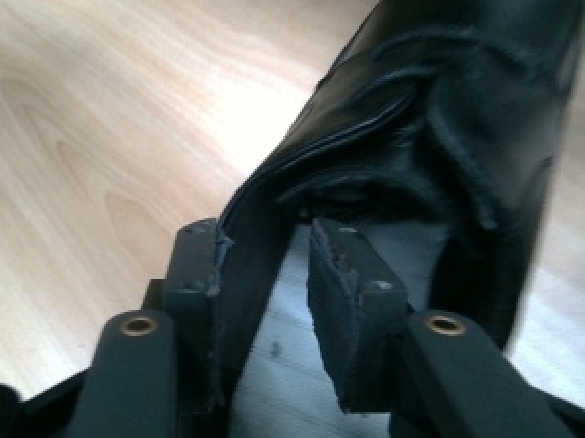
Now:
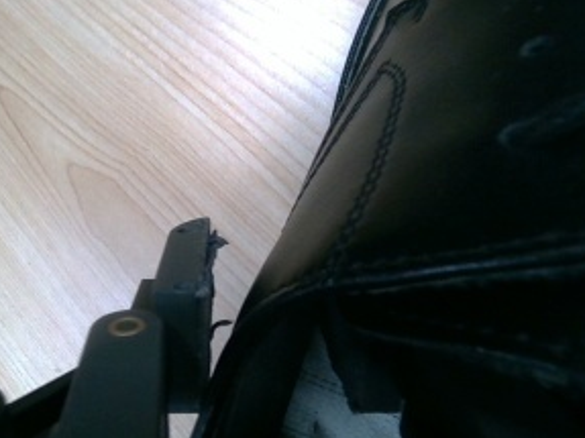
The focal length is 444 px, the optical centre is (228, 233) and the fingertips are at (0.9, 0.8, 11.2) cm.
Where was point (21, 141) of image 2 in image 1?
[72, 179]
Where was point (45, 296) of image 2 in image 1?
[78, 289]
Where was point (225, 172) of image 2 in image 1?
[221, 198]
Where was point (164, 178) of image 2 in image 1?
[177, 202]
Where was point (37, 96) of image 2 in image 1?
[88, 148]
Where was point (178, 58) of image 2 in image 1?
[194, 125]
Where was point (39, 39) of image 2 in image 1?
[94, 112]
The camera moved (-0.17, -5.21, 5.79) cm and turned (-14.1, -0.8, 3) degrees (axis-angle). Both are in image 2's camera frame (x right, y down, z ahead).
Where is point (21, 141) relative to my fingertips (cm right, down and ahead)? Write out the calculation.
Same point in image 1: (72, 179)
Lens distortion: small
With the camera's turn undone = (72, 179) rotated by (14.1, 0.8, -3) degrees = (64, 72)
Disparity in y = 72 - 141 = -69 px
Pixels from centre = 72 - 233 = -161 px
Depth = (focal length * move down - pixels from centre * move ahead) / disparity = (444 * (-5.21) - (-161) * 5.79) / (-69) = (-2313.24 - (-932.19)) / (-69) = -1381.05 / (-69) = 20.0 cm
Right of the camera = (x - centre x) * depth / focal length = (21 - 228) * 20.0 / 444 = -9.3 cm
Down from the camera = (y - centre y) * depth / focal length = (141 - 233) * 20.0 / 444 = -4.1 cm
From the fingertips = (right, down, depth) - fingertips = (-9.3, -4.1, 20.0) - (0.9, 0.8, 11.2) = (-10.2, -4.9, 8.8) cm
Between the fingers? no
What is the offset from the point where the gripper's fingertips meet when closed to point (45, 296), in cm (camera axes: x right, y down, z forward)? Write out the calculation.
Same point in image 1: (78, 289)
Lens distortion: small
With the camera's turn undone = (78, 289) rotated by (14.1, 0.8, -3) degrees = (86, 187)
Disparity in y = 187 - 296 = -109 px
Pixels from centre = 187 - 233 = -46 px
Depth = (focal length * move down - pixels from centre * move ahead) / disparity = (444 * (-5.21) - (-46) * 5.79) / (-109) = (-2313.24 - (-266.34)) / (-109) = -2046.9 / (-109) = 18.8 cm
Right of the camera = (x - centre x) * depth / focal length = (45 - 228) * 18.8 / 444 = -7.7 cm
Down from the camera = (y - centre y) * depth / focal length = (296 - 233) * 18.8 / 444 = 2.7 cm
From the fingertips = (right, down, depth) - fingertips = (-7.7, 2.7, 18.8) - (0.9, 0.8, 11.2) = (-8.6, 1.9, 7.6) cm
Between the fingers? no
